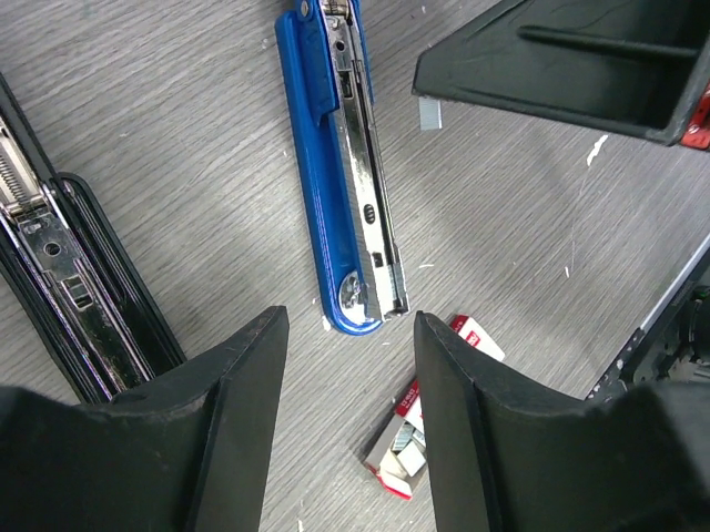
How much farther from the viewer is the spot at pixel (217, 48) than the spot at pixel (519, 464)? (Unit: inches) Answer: 5.0
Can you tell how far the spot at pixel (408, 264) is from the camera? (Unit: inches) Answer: 9.4
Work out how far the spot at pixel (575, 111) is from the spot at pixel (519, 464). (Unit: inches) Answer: 4.7
